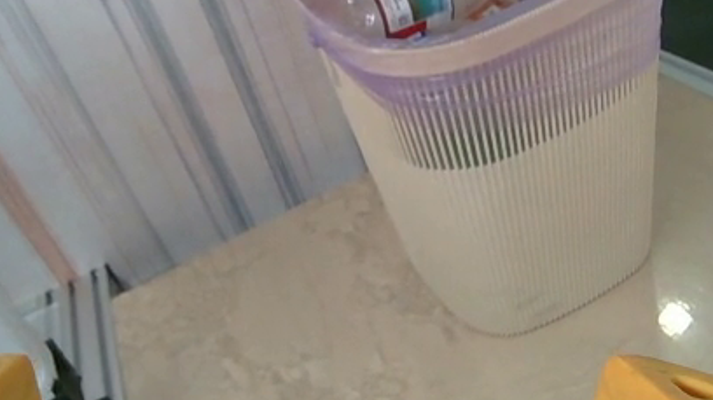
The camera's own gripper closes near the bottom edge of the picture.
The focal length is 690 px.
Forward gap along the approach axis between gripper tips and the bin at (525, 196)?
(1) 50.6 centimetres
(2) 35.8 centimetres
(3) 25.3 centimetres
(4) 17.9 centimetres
2

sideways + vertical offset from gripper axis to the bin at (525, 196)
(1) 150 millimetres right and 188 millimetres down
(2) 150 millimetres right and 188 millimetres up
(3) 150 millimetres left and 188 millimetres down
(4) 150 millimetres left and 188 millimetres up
1

